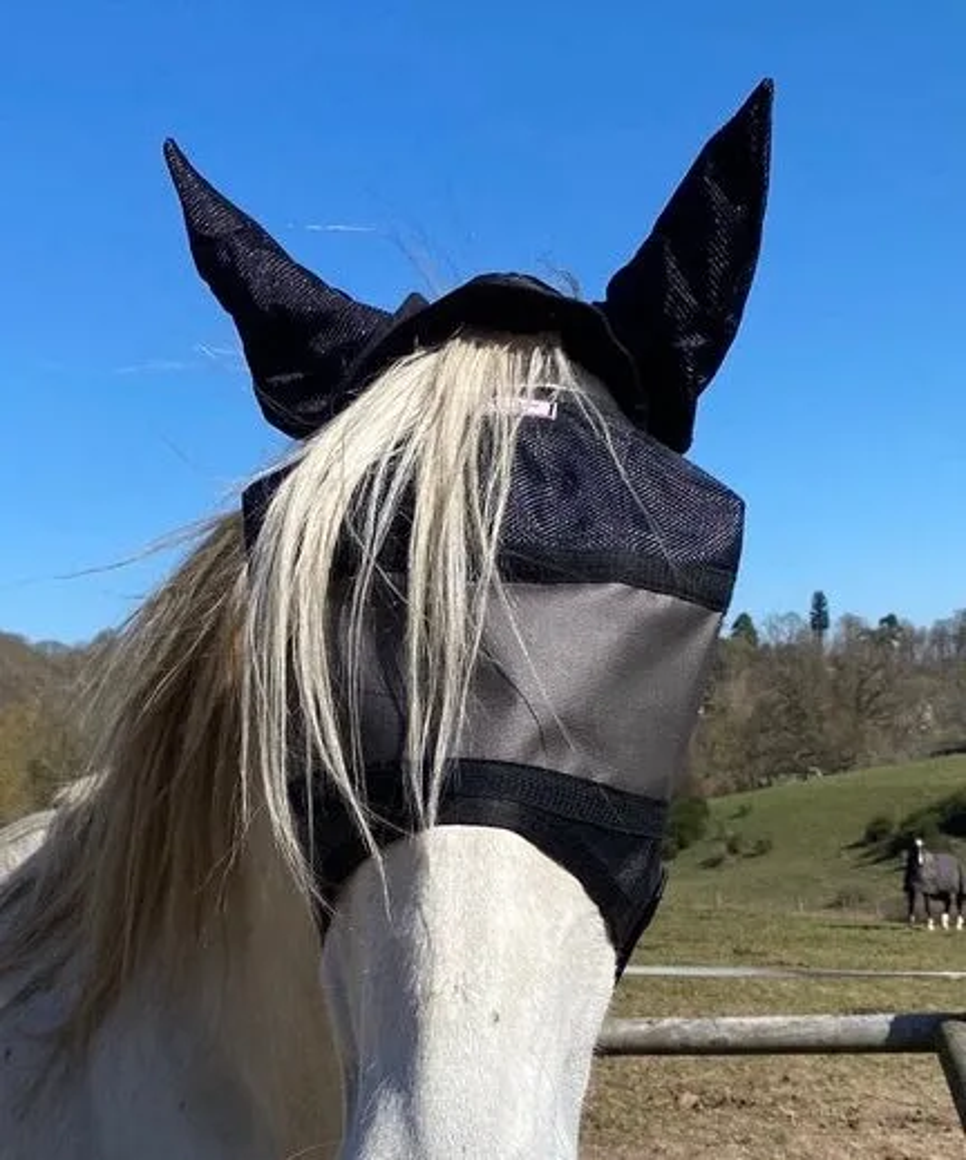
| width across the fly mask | 0.9 feet |
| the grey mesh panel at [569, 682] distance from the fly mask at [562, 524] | 0.3 feet |
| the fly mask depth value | 4.2 feet |
